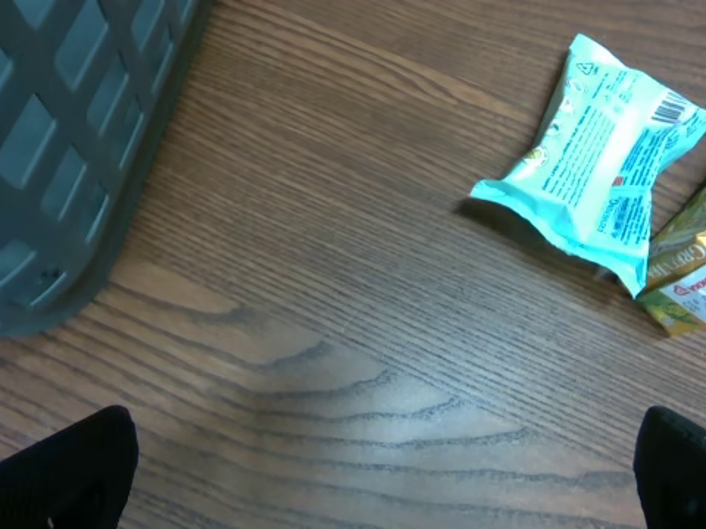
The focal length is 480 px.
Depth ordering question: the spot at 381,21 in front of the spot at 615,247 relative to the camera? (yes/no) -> No.
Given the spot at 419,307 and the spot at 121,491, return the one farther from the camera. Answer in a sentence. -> For the spot at 419,307 versus the spot at 121,491, the deeper object is the spot at 419,307.
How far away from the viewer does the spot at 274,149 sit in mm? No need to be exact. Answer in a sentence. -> Seen from the camera, the spot at 274,149 lies at a depth of 241 millimeters.
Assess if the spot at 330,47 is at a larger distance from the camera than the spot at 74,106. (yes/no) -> Yes.
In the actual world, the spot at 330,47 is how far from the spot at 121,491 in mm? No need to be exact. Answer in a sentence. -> From the spot at 330,47 to the spot at 121,491 it is 240 millimeters.
